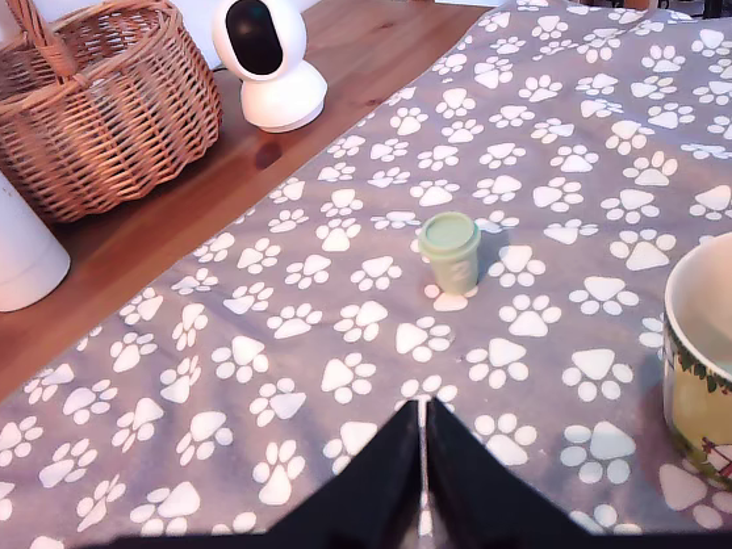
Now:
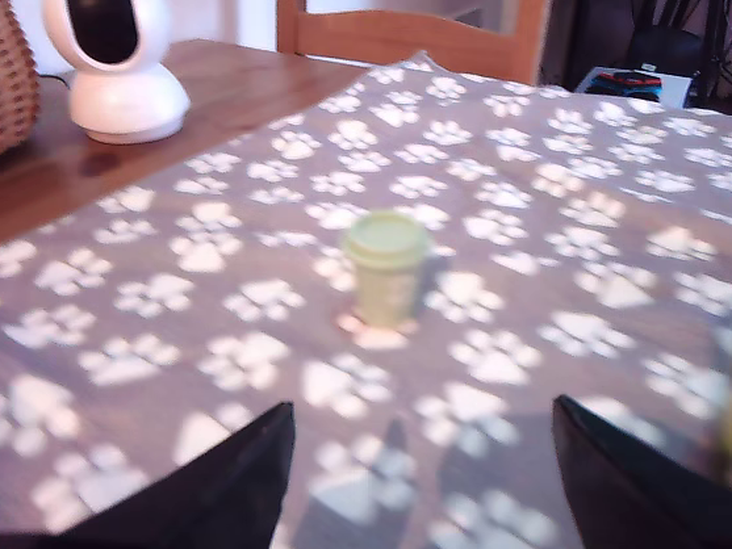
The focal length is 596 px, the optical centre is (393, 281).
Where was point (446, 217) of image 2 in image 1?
[519, 186]
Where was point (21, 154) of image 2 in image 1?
[216, 149]
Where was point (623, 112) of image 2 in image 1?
[723, 37]
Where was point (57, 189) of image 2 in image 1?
[242, 183]
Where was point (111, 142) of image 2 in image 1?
[275, 132]
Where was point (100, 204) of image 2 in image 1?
[270, 196]
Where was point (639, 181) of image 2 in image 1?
[708, 129]
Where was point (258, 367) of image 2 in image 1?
[370, 326]
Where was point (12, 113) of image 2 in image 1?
[206, 125]
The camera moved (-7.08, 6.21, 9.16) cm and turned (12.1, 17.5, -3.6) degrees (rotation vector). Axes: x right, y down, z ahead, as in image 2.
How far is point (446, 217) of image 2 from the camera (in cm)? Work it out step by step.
Match in image 1: (519, 186)
Lens distortion: small
With the camera's turn undone = (519, 186) rotated by (-12.1, -17.5, 3.6) degrees = (336, 316)
Parallax in x = 336 - 446 = -110 px
Pixels from centre = 336 - 393 = -57 px
Depth = (focal length * move right - pixels from centre * move ahead) / parallax = (596 * (-7.08) - (-57) * 9.16) / (-110) = (-4219.68 - (-522.12)) / (-110) = -3697.56 / (-110) = 33.6 cm
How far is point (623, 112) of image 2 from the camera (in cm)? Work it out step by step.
Match in image 1: (723, 37)
Lens distortion: small
With the camera's turn undone = (723, 37) rotated by (-12.1, -17.5, 3.6) degrees = (511, 205)
Parallax in x = 511 - 623 = -112 px
Pixels from centre = 511 - 393 = 118 px
Depth = (focal length * move right - pixels from centre * move ahead) / parallax = (596 * (-7.08) - 118 * 9.16) / (-112) = (-4219.68 - 1080.88) / (-112) = -5300.56 / (-112) = 47.3 cm
